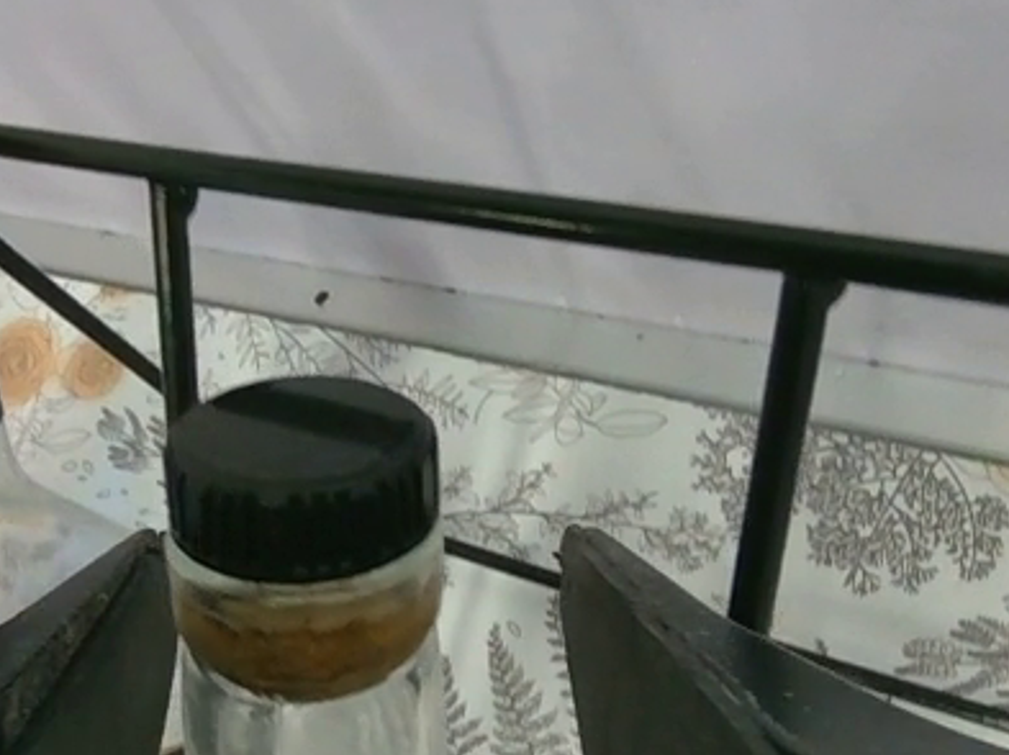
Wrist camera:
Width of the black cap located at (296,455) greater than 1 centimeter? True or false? True.
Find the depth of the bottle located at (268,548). 10.7 centimeters.
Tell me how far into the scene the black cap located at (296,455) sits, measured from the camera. 11.0 centimeters.
